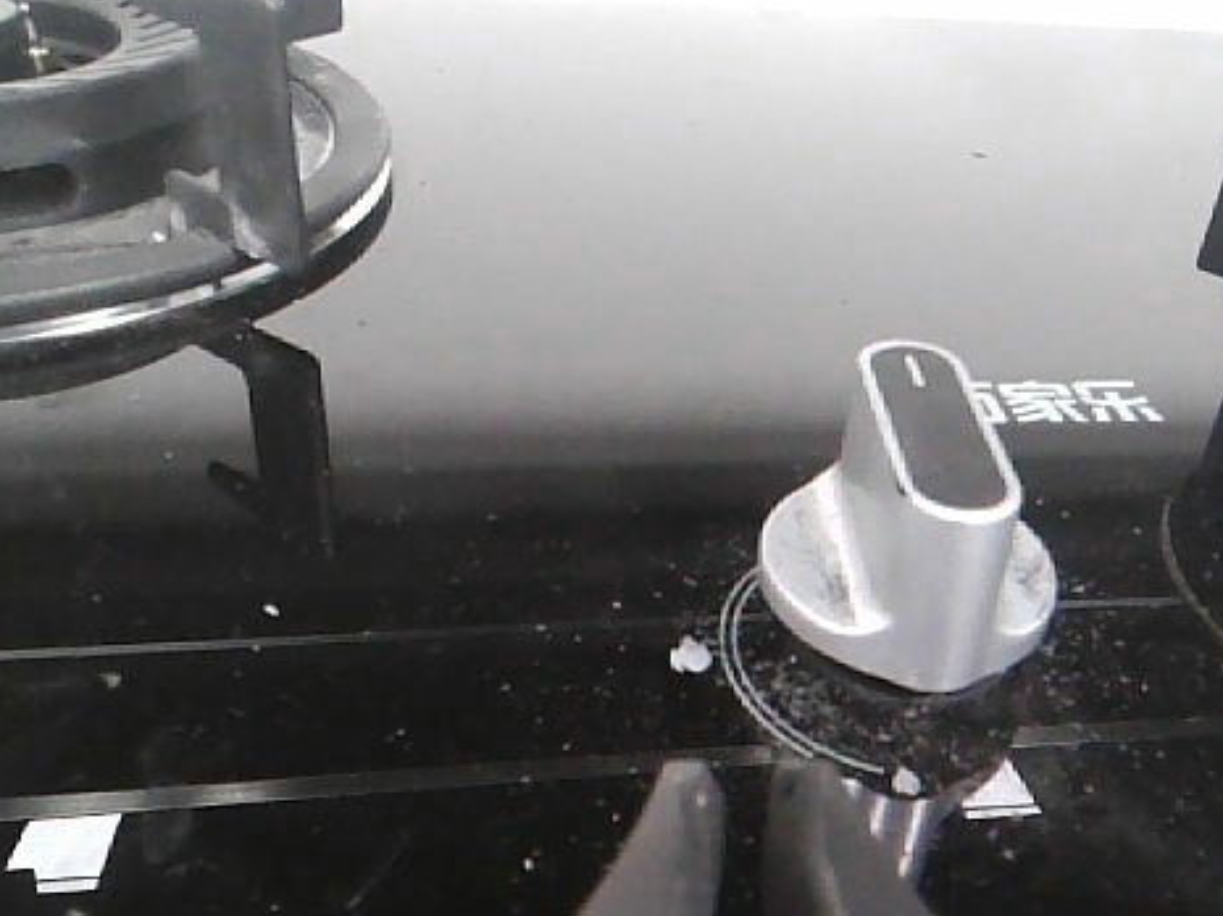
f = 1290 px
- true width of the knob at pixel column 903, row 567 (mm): 39
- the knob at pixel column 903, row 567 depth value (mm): 173
